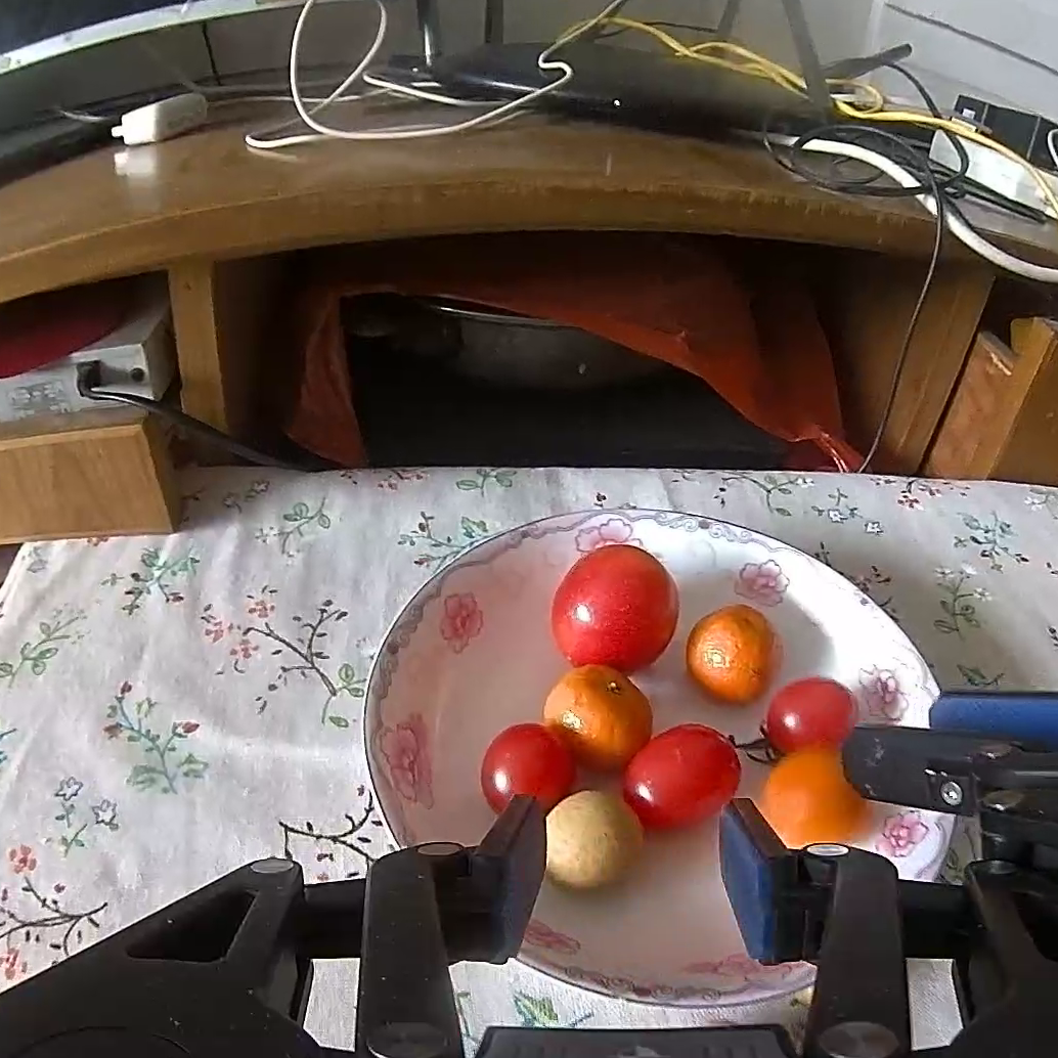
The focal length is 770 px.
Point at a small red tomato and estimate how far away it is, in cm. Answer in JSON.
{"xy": [681, 778], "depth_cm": 21.5}
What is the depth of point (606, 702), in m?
0.226
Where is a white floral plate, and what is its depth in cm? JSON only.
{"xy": [472, 662], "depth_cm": 25.3}
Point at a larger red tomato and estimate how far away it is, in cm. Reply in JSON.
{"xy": [614, 616], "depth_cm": 24.2}
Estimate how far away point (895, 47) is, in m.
0.468
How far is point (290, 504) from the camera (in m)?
0.315
